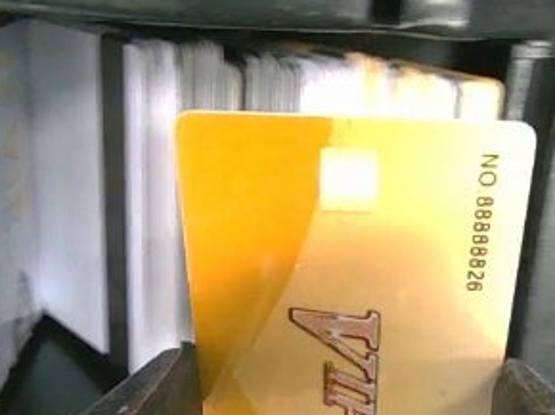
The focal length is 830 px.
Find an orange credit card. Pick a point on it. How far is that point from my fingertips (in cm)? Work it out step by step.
Where the fingertips would meet: at (343, 362), depth ~ 14.9 cm
Orange credit card: at (351, 213), depth ~ 12.7 cm
Ahead = object depth - fingertip depth = 12.7 - 14.9 = -2.2 cm
Right of the fingertips ~ 0.2 cm
Down from the fingertips ~ -2.6 cm
Straight-line distance = sqrt(ahead**2 + right**2 + down**2) = sqrt((-2.2)**2 + 0.2**2 + (-2.6)**2) = 3.4 cm
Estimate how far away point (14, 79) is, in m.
0.193
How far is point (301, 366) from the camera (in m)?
0.144
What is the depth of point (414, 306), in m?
0.136
